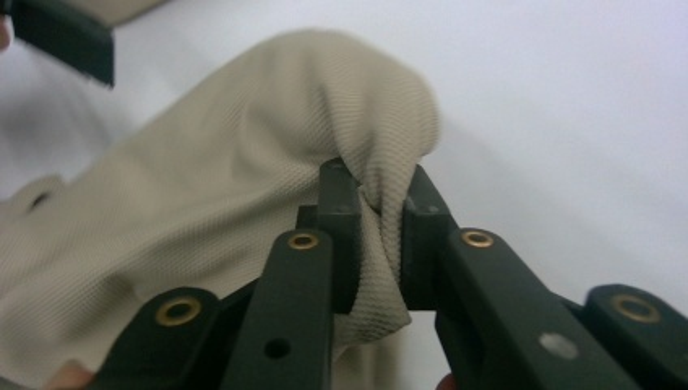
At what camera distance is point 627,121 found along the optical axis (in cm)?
17.0

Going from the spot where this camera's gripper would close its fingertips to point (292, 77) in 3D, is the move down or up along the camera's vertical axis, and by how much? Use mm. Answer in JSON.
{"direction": "up", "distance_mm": 45}

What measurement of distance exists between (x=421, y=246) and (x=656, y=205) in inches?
5.24

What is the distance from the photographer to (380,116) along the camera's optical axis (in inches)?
3.75

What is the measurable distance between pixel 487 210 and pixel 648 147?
84 mm

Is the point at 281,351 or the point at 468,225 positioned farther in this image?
the point at 468,225

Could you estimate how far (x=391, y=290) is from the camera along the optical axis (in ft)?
0.269

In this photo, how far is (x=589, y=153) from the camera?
0.534 ft

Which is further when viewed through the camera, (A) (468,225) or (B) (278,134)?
(A) (468,225)

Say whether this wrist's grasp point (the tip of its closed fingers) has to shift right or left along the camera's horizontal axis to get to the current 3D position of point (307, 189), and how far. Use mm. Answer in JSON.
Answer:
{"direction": "left", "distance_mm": 20}

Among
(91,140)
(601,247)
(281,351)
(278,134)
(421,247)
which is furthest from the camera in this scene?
(91,140)

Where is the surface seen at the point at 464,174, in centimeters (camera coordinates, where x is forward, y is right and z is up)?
(16.3, 5.6, 0.9)

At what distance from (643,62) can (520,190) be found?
112 millimetres

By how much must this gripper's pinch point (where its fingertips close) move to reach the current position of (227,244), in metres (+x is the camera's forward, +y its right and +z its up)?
(0.005, -0.047, -0.010)

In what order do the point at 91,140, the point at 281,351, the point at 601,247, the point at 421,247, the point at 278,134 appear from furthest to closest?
the point at 91,140, the point at 601,247, the point at 278,134, the point at 421,247, the point at 281,351

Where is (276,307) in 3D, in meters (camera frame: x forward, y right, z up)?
(0.056, -0.011, -0.018)

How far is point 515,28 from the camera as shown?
8.24 inches

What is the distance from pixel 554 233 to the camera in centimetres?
14.6

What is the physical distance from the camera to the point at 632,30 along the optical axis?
0.201 meters

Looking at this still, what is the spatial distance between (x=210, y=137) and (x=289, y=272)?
0.092 meters

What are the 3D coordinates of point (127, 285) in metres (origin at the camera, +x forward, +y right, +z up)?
(0.116, -0.072, -0.030)

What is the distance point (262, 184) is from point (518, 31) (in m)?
0.184

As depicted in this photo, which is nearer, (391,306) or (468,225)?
(391,306)

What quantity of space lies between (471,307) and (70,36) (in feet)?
0.562

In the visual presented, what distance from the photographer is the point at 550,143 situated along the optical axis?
0.549 ft

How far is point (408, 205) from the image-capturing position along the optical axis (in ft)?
0.270

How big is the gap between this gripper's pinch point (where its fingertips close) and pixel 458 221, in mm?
57
